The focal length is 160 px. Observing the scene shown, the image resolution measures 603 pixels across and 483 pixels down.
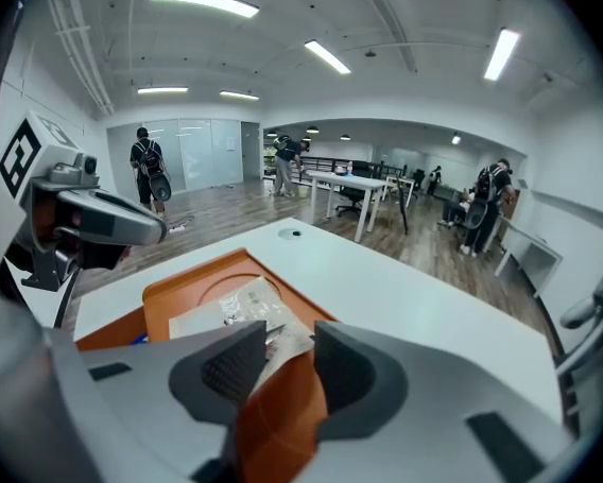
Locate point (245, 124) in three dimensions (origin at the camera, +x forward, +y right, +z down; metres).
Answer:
(4.905, -1.973, -4.296)

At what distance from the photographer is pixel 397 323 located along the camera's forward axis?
210mm

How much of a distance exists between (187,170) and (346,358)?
230.01 inches

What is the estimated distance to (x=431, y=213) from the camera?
3698 mm

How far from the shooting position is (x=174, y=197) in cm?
364.3

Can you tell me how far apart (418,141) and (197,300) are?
6.039 m

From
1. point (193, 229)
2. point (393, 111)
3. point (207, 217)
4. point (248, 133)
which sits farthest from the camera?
point (248, 133)

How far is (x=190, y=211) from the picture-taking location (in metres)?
2.723

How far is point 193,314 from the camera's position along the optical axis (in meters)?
0.114

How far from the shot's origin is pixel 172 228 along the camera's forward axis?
204.7 cm

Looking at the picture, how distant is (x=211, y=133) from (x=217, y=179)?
1.592 m

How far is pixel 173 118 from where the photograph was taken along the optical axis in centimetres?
316.7

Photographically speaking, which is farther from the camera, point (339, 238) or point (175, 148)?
point (175, 148)

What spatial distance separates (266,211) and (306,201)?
1.070 m

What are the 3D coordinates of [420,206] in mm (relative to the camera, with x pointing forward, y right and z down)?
(4271, 3648, -1064)

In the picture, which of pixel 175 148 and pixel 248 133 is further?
pixel 248 133

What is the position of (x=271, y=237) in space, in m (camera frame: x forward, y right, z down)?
(0.411, -0.078, -0.011)

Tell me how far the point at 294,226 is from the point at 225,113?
618.0 centimetres

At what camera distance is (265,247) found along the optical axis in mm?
365

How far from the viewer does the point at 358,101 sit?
3235 millimetres

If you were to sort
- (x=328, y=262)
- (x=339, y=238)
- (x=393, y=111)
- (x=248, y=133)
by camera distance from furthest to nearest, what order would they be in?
(x=248, y=133) → (x=393, y=111) → (x=339, y=238) → (x=328, y=262)

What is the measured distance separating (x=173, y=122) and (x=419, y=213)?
7223mm

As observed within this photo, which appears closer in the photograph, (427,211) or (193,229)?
(193,229)
